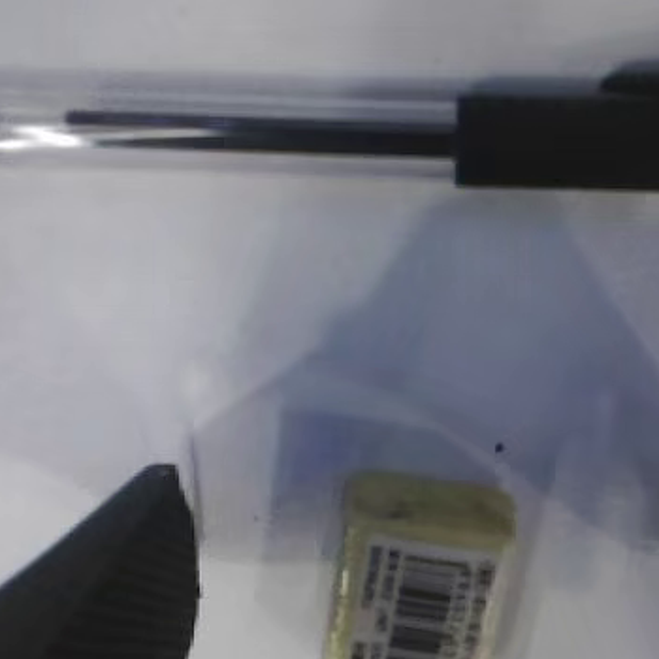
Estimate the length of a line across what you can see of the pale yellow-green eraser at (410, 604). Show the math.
Real size ≈ 2.1 cm
Edges: (333, 595), (498, 616)
Apparent size = √((498 - 333)² + (616 - 595)²) = 166 px
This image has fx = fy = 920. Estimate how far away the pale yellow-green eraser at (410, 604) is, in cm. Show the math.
Depth = focal length · real size / apparent size = 920 · 2.1 / 166 = 11.6 cm
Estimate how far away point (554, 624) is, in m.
0.13
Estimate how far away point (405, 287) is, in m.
0.12
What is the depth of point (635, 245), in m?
0.11
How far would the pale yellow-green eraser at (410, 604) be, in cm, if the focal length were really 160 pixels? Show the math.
Depth = focal length · real size / apparent size = 160 · 2.1 / 166 = 2.0 cm
